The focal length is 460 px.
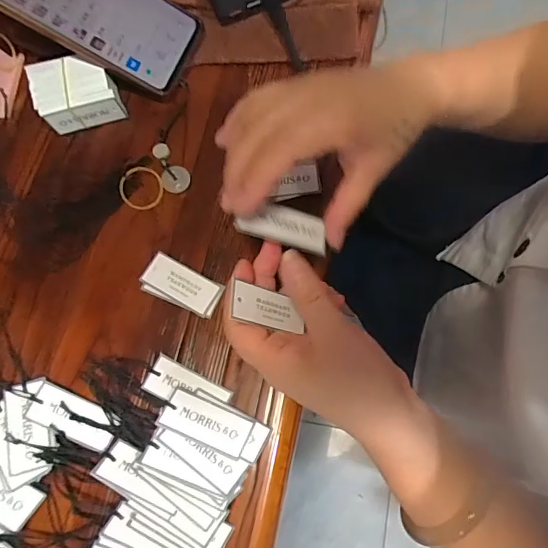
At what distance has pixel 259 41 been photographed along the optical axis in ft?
1.310

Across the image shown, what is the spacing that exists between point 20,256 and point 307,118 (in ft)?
0.829

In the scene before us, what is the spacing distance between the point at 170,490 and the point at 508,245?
0.303 metres

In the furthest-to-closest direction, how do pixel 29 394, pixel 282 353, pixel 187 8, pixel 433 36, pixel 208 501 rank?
1. pixel 433 36
2. pixel 187 8
3. pixel 29 394
4. pixel 208 501
5. pixel 282 353

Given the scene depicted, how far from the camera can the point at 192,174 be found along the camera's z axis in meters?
0.372

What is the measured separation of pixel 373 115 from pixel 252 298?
128mm

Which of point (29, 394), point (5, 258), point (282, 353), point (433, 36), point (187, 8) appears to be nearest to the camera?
point (282, 353)

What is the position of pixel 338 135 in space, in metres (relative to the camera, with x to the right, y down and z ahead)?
(0.036, -0.075, 0.249)

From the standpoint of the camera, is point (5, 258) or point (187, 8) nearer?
point (5, 258)

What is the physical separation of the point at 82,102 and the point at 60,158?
4.9 centimetres

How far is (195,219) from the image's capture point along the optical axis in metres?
0.362

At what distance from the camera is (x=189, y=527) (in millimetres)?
285

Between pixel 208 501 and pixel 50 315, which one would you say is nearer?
pixel 208 501

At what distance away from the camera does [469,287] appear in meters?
0.376

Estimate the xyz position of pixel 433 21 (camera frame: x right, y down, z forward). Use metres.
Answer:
(0.467, -0.734, 1.297)

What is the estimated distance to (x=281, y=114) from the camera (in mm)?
259

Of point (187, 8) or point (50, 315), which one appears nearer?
point (50, 315)

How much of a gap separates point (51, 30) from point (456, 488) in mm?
423

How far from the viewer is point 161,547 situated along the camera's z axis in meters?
0.285

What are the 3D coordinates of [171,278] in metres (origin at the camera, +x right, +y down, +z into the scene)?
(-0.073, 0.003, 0.347)

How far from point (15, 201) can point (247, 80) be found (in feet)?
0.687

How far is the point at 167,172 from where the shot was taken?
1.214 ft

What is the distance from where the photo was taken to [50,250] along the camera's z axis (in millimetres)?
371
